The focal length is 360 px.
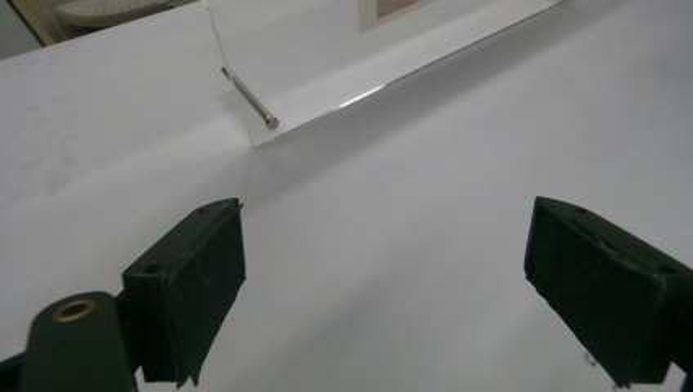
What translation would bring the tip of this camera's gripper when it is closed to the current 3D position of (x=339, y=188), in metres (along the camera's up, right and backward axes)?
(0.012, -0.014, -0.083)

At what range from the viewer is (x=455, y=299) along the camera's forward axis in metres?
0.155

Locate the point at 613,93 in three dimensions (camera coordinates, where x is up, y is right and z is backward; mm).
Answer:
(69, 180, -237)

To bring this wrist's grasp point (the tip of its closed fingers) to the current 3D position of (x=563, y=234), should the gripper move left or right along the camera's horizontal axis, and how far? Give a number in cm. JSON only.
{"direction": "right", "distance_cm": 4.0}

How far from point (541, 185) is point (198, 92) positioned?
0.235 metres

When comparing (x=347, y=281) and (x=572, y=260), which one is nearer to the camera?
(x=572, y=260)

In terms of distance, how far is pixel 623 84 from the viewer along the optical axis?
24.3cm

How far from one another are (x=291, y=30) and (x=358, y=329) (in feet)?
0.862

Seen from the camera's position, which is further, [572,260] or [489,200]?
[489,200]

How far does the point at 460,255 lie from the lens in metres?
0.169

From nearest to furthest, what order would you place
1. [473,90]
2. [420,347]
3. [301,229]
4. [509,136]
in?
[420,347]
[301,229]
[509,136]
[473,90]

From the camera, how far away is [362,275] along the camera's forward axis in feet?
0.539

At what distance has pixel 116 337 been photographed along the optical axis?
0.055 metres

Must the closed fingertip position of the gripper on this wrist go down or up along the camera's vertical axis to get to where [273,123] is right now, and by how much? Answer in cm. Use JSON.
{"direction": "up", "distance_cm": 5.4}

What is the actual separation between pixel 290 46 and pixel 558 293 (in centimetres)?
27.3

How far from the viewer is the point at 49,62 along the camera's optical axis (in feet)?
0.954

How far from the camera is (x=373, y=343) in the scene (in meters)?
0.145

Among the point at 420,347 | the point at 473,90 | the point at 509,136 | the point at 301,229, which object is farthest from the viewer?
the point at 473,90

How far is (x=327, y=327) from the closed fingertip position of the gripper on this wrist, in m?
0.063

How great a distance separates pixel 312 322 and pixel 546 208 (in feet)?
0.343

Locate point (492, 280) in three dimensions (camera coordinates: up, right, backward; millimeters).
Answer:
(-38, 66, -160)

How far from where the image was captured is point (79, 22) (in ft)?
4.695

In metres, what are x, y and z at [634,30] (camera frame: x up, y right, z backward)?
(0.134, 0.232, -0.284)

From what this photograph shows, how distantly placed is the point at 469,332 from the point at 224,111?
0.201m

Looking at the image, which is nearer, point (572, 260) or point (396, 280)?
point (572, 260)

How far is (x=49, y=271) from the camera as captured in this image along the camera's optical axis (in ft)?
0.562

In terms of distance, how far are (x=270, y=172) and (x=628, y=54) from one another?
10.91 inches
